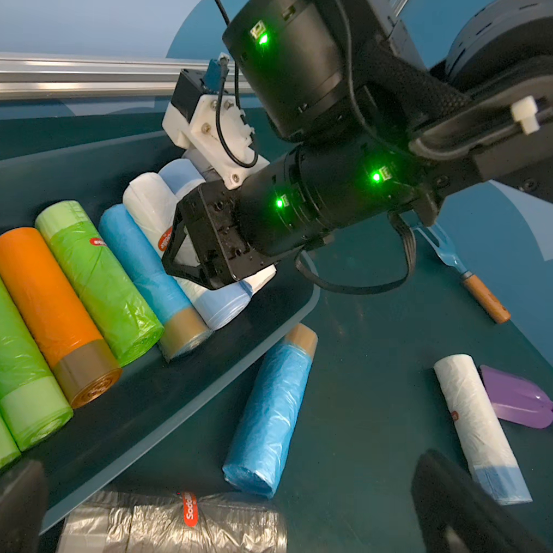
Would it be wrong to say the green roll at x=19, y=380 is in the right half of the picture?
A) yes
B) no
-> A) yes
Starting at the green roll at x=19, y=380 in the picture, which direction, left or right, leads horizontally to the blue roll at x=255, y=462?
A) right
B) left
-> A) right
